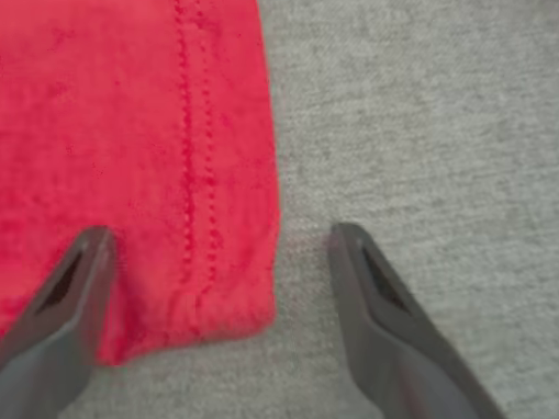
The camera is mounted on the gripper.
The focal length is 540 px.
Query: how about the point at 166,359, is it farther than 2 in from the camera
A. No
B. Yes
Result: B
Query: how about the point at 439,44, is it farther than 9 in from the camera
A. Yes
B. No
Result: B
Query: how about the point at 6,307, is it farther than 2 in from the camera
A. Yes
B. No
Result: A
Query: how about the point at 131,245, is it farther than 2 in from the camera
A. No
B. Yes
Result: B
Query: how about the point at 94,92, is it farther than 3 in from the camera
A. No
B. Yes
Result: B
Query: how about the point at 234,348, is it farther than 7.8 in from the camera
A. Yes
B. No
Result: B
